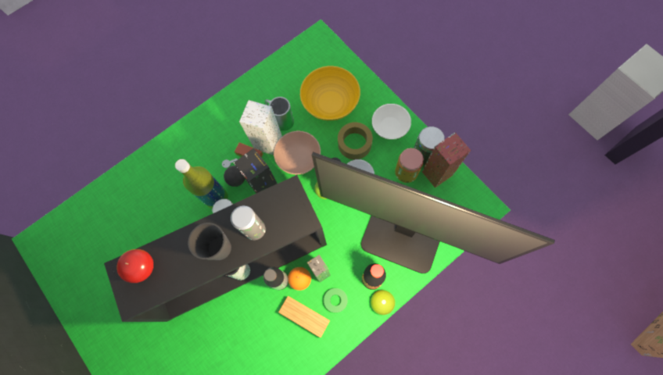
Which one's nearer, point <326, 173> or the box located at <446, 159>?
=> It looks like point <326, 173> is nearer.
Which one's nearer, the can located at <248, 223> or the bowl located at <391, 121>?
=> It looks like the can is nearer.
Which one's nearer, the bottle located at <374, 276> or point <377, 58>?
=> It looks like the bottle located at <374, 276> is nearer.
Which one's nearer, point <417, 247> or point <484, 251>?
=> It looks like point <484, 251> is nearer.
